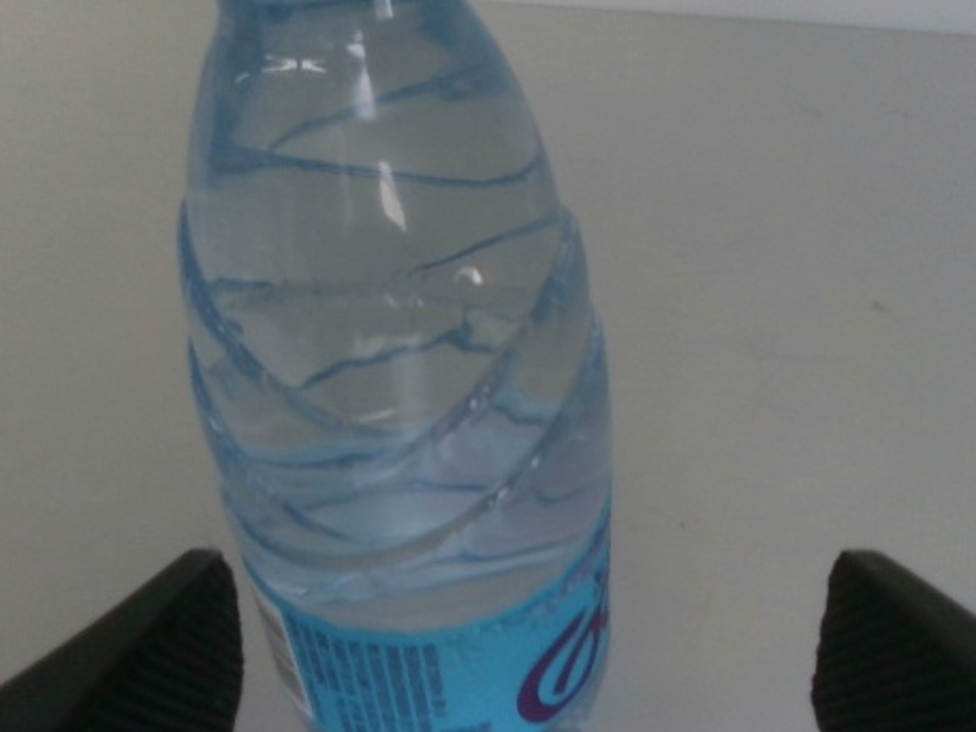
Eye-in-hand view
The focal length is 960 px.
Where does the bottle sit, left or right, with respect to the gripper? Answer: Left.
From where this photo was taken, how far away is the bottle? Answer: About 292 mm.
